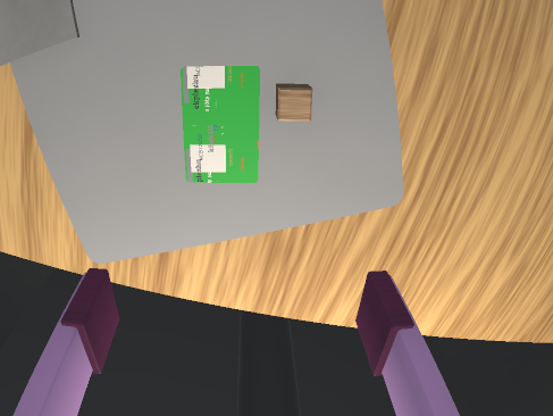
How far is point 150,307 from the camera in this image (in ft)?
2.478

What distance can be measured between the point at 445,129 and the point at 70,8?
290 mm

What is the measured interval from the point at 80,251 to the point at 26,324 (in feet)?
1.547

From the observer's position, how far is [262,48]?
9.16 inches

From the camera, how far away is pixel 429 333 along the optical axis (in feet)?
1.210

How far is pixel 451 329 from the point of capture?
37.0 cm

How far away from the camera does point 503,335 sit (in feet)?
1.275

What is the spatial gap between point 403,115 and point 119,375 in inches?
24.11

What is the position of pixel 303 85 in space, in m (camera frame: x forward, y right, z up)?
(0.236, 0.019, 0.081)

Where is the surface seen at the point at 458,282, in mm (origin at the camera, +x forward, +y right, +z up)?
(338, 184, -73)

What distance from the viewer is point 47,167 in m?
0.257

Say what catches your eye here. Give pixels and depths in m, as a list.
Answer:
- tile (13, 1): 0.191 m
- block (293, 102): 0.230 m
- card (220, 123): 0.253 m

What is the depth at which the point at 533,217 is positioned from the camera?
312 millimetres

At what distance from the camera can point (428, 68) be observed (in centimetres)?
24.5
